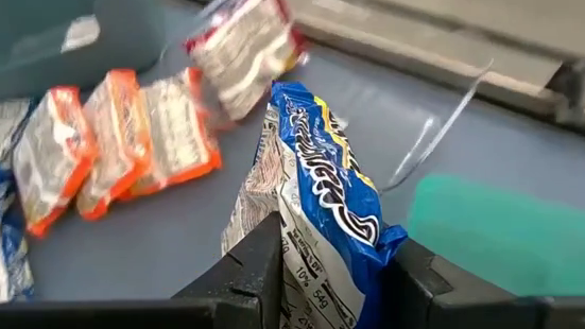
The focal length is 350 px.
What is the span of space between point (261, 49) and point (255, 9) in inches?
1.54

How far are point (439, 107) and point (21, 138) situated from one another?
45.6 centimetres

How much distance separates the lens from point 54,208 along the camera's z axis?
33.5 centimetres

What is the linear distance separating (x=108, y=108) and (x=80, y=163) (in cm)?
6.2

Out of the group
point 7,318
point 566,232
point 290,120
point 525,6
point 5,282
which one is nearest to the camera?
point 7,318

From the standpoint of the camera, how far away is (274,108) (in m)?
0.132

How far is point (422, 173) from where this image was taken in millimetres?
331

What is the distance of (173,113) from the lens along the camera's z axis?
375 millimetres

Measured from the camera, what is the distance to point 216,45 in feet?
1.054

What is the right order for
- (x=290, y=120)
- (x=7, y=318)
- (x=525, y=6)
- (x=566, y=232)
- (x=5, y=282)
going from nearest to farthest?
(x=7, y=318)
(x=290, y=120)
(x=566, y=232)
(x=5, y=282)
(x=525, y=6)

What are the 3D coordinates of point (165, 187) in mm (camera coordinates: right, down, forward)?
(-131, 23, 355)

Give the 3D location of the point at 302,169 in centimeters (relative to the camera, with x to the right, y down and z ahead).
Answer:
(0.3, 0.1, 10.2)

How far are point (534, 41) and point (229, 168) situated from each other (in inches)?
14.56

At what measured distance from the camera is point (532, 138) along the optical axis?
0.330 meters

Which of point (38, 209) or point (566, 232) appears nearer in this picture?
point (566, 232)

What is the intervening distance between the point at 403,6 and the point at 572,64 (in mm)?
208

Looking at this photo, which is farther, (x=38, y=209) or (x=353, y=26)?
(x=353, y=26)

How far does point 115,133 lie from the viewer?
33.1 cm

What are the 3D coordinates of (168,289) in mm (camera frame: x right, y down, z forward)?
(-115, 115, 317)

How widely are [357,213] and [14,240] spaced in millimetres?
405

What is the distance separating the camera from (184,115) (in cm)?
37.1

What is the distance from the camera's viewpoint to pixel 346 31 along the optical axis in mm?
431

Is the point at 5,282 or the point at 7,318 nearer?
the point at 7,318
